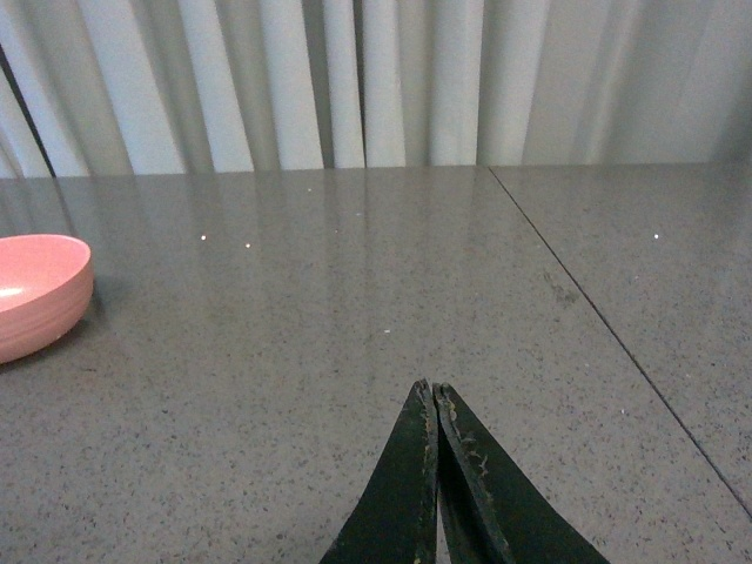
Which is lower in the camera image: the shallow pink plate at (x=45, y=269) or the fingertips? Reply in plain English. The fingertips are lower in the camera image.
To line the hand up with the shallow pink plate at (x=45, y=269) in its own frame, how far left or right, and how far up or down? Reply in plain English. The in-plane displacement from the gripper axis to the shallow pink plate at (x=45, y=269) amounts to 0.282 m to the left and 0.109 m down.
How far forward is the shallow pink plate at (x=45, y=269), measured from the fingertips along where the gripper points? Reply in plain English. The forward offset of the shallow pink plate from the gripper's fingertips along the approach axis is 0.262 m.
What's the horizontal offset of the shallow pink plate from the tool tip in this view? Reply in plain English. Seen from the wrist camera, the shallow pink plate is offset from the fingertips by 0.282 m to the left.
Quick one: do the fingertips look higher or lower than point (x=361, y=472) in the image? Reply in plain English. The fingertips are higher in the image.
